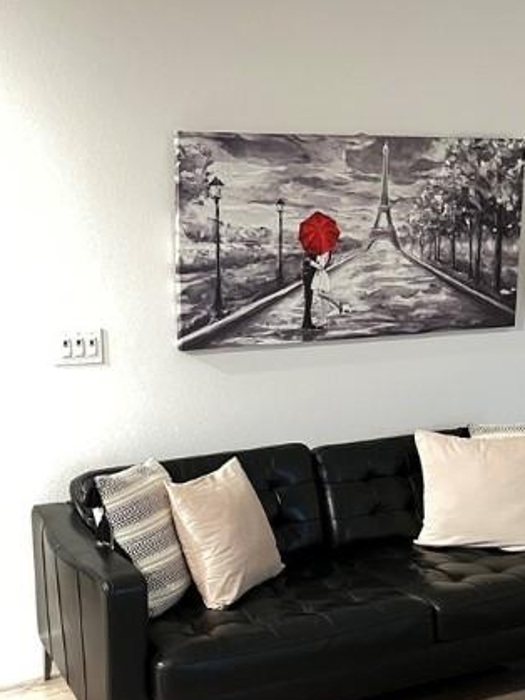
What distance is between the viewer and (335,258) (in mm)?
3743

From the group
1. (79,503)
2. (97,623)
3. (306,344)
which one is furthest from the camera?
(306,344)

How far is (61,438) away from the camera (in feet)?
11.0

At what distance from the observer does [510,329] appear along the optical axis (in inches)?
166

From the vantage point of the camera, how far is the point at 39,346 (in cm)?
328

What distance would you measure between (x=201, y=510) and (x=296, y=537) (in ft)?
1.80

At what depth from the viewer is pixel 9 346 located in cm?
323

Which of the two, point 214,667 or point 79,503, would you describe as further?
point 79,503

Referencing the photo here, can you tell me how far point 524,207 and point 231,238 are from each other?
4.74ft

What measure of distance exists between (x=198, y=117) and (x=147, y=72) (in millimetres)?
239

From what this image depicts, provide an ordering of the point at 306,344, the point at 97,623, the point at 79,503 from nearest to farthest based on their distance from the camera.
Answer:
the point at 97,623 → the point at 79,503 → the point at 306,344

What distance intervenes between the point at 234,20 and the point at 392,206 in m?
0.95

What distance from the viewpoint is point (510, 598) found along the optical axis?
3066mm

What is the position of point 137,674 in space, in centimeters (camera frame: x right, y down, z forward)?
(-35, 91, 257)

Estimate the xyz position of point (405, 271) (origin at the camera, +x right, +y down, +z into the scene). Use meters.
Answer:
(0.58, -0.32, 3.89)

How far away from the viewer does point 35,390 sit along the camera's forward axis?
3.29 m

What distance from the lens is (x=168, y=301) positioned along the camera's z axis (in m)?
3.48

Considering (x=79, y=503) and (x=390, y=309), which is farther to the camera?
(x=390, y=309)

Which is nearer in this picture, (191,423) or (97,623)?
(97,623)

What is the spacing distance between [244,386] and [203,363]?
0.20 meters

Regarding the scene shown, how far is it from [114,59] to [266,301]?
3.39 ft

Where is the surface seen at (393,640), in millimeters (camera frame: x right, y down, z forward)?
(406, 902, 2880)

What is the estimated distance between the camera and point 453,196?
396 cm
